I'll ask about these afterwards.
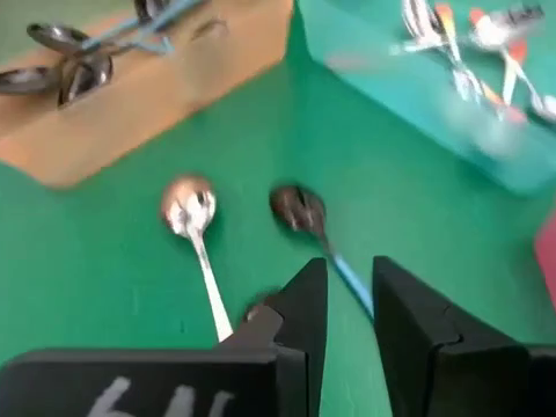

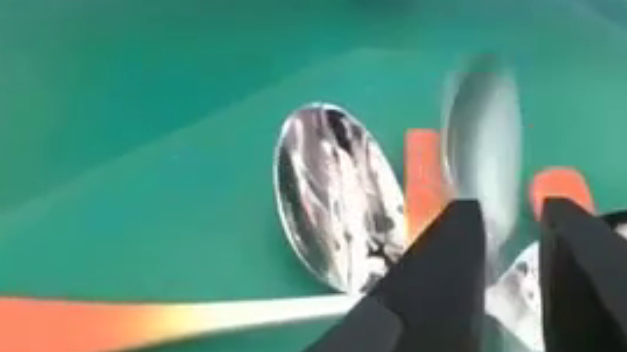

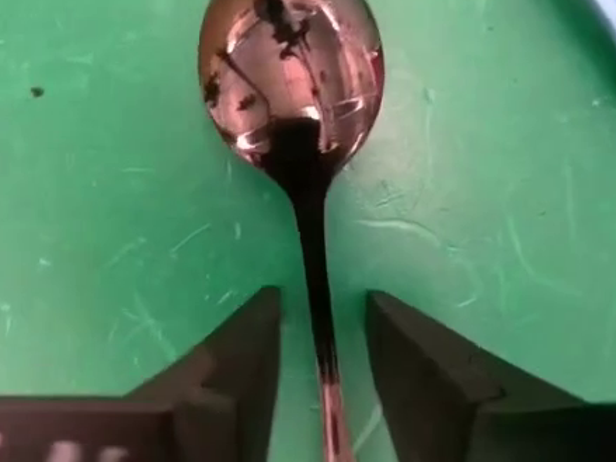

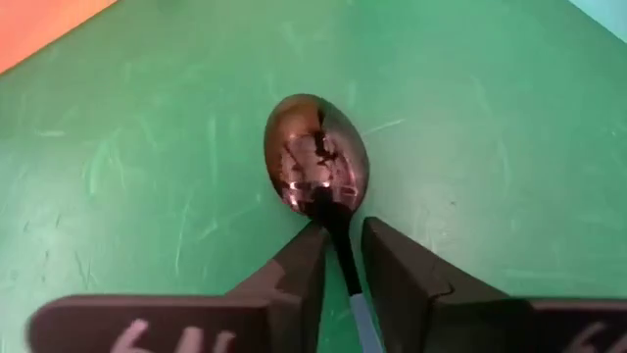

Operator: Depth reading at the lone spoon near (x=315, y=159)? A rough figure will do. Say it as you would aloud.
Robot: Four inches
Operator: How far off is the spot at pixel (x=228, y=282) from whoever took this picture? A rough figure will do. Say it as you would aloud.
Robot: Four inches
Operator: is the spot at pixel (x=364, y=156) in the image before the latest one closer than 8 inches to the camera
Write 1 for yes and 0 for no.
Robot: 1
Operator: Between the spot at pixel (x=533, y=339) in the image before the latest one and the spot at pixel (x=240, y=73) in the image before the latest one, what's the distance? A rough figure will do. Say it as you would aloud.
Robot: Three inches
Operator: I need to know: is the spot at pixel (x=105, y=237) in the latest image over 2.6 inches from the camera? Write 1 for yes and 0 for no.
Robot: 1
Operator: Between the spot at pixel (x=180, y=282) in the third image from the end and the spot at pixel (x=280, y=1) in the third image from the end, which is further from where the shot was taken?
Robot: The spot at pixel (x=280, y=1) in the third image from the end
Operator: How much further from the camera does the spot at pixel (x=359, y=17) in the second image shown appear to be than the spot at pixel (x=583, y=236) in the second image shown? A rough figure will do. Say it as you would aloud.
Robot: Seven inches
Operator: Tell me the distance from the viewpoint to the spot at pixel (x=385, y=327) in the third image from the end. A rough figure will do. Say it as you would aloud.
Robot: Three inches
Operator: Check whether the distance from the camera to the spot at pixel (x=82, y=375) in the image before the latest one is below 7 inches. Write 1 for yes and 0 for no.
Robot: 1
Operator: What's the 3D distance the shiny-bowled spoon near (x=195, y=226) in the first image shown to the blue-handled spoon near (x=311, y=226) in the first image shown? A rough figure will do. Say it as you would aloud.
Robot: Three inches
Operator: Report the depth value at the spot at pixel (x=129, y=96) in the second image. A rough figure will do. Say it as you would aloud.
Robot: Nine inches
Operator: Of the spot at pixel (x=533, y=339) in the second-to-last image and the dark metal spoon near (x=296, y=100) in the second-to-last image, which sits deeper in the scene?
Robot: The spot at pixel (x=533, y=339) in the second-to-last image
